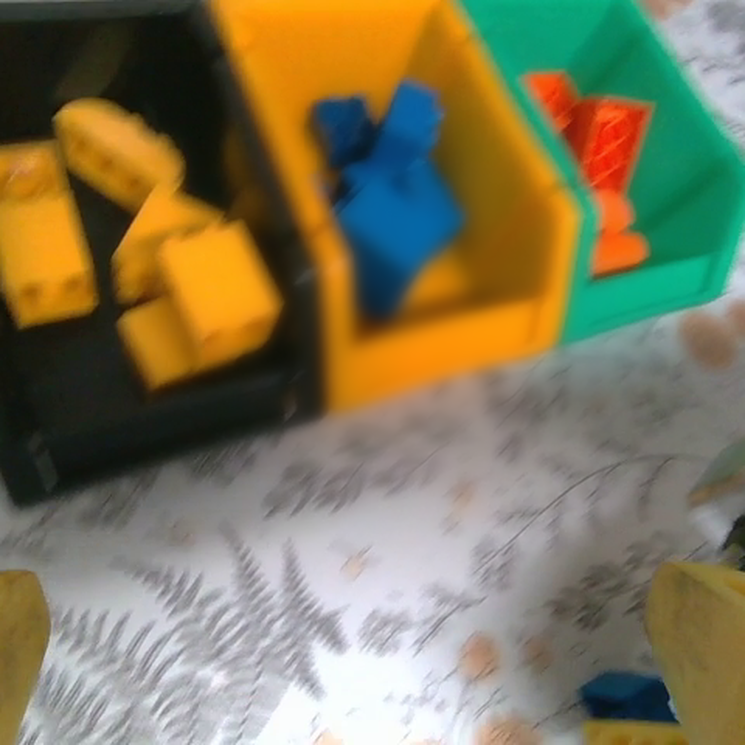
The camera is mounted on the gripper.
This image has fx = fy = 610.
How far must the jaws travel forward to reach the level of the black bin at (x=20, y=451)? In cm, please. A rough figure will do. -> 10 cm
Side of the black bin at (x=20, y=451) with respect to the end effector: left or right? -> Left
